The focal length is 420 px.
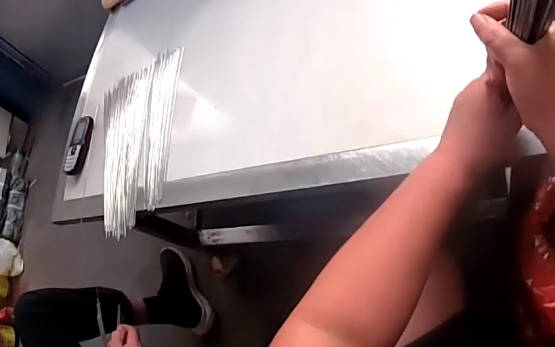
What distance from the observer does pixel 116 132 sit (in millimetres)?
699

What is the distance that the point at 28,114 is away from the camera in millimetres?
1923

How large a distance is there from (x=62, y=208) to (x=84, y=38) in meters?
1.42

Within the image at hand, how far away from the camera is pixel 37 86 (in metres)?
1.85

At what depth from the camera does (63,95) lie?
1.89m

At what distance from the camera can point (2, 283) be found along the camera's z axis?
1523 mm

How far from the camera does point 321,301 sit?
0.31 m

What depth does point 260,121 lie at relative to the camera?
21.82 inches

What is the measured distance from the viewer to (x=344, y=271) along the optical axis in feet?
1.05

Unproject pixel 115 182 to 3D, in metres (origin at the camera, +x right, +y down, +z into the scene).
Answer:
(-0.268, 0.015, 0.647)

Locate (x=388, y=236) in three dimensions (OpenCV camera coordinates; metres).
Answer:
(0.088, 0.051, 0.325)

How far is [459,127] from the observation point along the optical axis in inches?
13.98

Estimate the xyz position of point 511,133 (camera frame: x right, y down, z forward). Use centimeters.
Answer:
(21.4, -3.8, 34.0)
